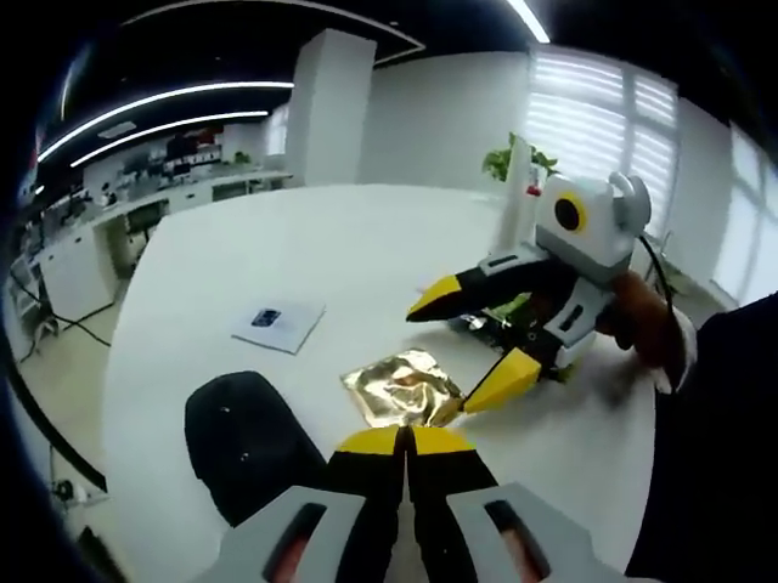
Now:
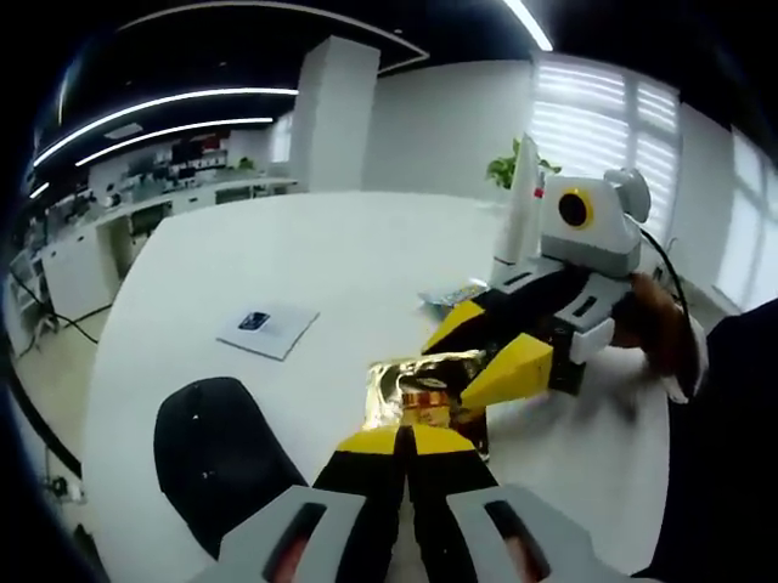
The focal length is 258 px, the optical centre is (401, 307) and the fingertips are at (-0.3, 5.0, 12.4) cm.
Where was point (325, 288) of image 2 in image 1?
[329, 284]
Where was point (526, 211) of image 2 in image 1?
[521, 205]
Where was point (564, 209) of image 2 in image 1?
[559, 212]
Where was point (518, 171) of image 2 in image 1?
[513, 167]
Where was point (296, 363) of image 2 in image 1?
[309, 356]
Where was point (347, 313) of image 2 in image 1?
[351, 308]
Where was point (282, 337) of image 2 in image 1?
[293, 332]
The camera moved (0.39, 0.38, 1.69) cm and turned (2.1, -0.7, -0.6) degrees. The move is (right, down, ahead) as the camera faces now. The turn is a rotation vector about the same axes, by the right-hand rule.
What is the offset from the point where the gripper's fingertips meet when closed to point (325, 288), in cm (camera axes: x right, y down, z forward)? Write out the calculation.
In image 1: (329, 284)
Lens distortion: small
Corrected for the turn = (329, 284) rotated by (-2.1, 0.7, 0.6) degrees = (333, 293)
Shift in x = 333 − 325 = 8 px, too small to triangulate
Depth ≈ 23.9 cm
Right of the camera ≈ -7.3 cm
Down from the camera ≈ -1.8 cm
From the fingertips = (right, down, depth) − fingertips = (-7.3, -1.8, 23.9) − (-0.3, 5.0, 12.4) = (-7.0, -6.8, 11.5) cm
If I closed now, would that point be between the fingertips? no
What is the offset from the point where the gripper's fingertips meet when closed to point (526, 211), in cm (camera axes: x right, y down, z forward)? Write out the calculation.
In image 1: (521, 205)
Lens distortion: too large to triangulate
Depth ≈ 25.6 cm
Right of the camera ≈ 14.4 cm
Down from the camera ≈ -10.9 cm
From the fingertips = (right, down, depth) − fingertips = (14.4, -10.9, 25.6) − (-0.3, 5.0, 12.4) = (14.7, -15.9, 13.2) cm
If I closed now, would that point be between the fingertips? no
